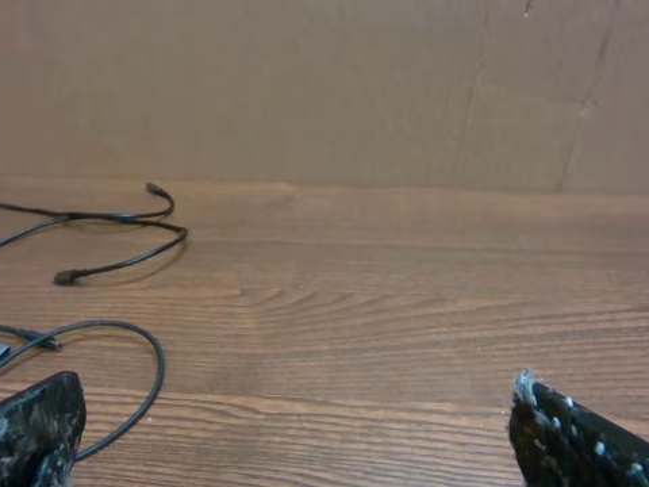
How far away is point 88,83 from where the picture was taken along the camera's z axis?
56.8 centimetres

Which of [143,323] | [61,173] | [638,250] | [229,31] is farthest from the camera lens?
[61,173]

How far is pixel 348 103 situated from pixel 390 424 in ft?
1.371

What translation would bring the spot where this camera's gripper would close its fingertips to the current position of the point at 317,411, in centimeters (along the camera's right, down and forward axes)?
(0.0, 7.7, 19.5)

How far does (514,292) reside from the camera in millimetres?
413

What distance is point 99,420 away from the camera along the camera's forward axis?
0.277 metres

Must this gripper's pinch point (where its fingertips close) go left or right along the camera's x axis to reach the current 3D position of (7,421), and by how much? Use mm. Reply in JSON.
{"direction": "left", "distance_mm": 47}

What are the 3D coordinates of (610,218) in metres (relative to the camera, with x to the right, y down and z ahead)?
(0.351, -0.031, 0.553)

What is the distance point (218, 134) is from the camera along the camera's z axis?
598 millimetres

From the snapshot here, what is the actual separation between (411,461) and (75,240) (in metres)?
0.412

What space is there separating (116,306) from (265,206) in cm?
23.5

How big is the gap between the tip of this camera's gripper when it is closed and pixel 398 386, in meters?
0.234

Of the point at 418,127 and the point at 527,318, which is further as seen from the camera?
the point at 418,127

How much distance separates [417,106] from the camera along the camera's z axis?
1.887ft

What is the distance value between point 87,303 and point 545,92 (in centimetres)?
57.8

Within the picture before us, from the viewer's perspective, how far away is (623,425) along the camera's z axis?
29.1 centimetres

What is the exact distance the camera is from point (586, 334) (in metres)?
0.366

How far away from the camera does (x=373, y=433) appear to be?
0.910ft

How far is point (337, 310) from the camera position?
382 mm

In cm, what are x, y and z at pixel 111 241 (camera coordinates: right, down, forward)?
(-23.5, -0.2, 47.2)

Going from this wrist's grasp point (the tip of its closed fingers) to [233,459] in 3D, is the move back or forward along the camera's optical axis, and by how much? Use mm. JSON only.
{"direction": "forward", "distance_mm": 163}

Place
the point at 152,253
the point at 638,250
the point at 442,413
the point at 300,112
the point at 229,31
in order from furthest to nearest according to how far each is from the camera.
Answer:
1. the point at 300,112
2. the point at 229,31
3. the point at 638,250
4. the point at 152,253
5. the point at 442,413

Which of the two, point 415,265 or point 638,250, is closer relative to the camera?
point 415,265

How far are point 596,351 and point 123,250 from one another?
44.5 cm

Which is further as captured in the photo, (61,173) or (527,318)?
(61,173)

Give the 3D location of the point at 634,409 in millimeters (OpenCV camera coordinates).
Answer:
(208, 111, 302)

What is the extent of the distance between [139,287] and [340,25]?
38.3 centimetres
